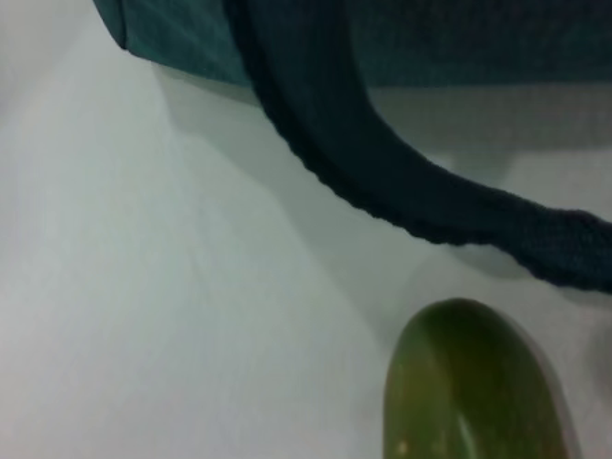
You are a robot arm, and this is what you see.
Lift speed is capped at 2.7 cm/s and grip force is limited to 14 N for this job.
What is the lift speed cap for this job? 2.7 cm/s
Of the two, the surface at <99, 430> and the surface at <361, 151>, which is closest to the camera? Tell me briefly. The surface at <361, 151>.
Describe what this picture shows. A dark teal fabric item with a curved strap lies on a pale surface, with a smooth green rounded object near the bottom edge.
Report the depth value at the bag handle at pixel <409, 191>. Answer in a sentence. The bag handle at pixel <409, 191> sits about 5.9 inches away.
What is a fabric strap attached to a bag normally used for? It is used for holding or carrying the bag.
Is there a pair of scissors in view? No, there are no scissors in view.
